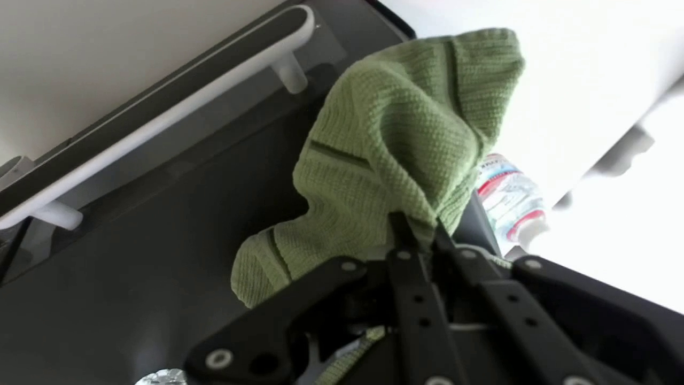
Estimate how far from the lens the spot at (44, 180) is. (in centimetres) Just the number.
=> 20.5
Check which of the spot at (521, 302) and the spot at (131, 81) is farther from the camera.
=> spot at (131, 81)
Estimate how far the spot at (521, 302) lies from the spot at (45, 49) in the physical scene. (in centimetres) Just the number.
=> 42.8
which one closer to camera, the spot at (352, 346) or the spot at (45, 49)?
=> spot at (352, 346)
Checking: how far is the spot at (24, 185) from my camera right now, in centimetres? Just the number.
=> 21.0
